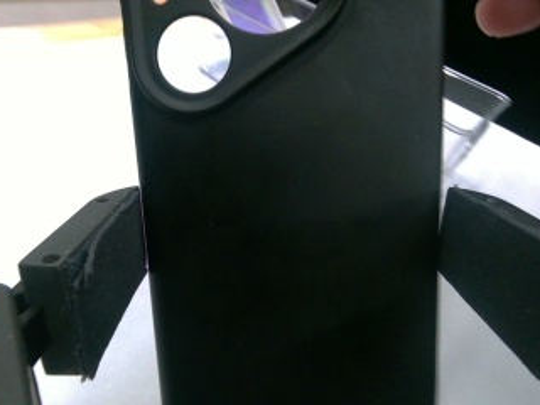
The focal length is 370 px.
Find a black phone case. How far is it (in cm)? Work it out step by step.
Position in the image: (289, 157)
Endpoints: (144, 202), (437, 202)
Apparent span = 437 − 144 = 293 px
Actual span ≈ 7.1 cm
Depth = focal length × actual span ÷ apparent span = 370 × 7.1 ÷ 293 = 9.0 cm
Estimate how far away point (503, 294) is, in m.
0.073
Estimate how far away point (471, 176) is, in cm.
31.6
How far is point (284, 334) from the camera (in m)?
0.088
